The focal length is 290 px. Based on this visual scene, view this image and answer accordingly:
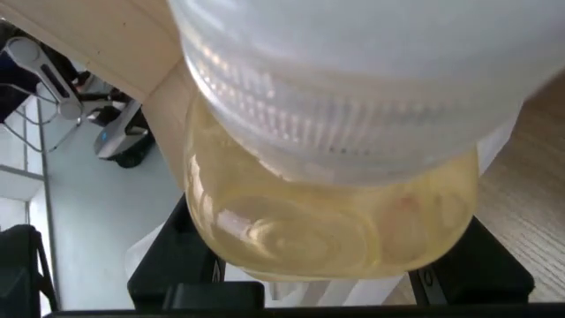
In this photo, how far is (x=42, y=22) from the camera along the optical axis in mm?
411

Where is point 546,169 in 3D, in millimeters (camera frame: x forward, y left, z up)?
(218, -201, -9)

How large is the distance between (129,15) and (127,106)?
1.27 m

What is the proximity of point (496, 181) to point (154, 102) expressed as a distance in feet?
1.72

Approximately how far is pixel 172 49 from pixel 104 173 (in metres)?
1.63

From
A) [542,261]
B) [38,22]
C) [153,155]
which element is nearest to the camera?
[542,261]

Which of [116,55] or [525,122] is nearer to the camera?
[525,122]

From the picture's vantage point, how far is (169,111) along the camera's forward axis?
1.617 feet

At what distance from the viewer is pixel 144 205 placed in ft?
5.01

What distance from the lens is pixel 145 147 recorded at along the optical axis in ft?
5.43

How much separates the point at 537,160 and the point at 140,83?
22.52 inches

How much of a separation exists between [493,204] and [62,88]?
5.736ft

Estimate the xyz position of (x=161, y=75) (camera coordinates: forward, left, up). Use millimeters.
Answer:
(540, 226, 155)

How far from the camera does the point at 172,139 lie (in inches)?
17.90

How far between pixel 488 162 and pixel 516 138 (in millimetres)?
29

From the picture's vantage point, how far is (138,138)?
1.59m

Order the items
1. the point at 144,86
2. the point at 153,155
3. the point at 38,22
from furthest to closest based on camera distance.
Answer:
the point at 153,155 → the point at 144,86 → the point at 38,22

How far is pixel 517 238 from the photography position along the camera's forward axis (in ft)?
0.68

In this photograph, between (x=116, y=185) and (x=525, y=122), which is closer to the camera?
(x=525, y=122)

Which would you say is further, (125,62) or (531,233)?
(125,62)

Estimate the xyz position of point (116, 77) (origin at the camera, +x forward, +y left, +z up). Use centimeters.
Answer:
(50.6, 29.3, 14.3)

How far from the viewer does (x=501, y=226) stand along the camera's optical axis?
0.21 meters

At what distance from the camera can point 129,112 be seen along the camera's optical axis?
1538 mm
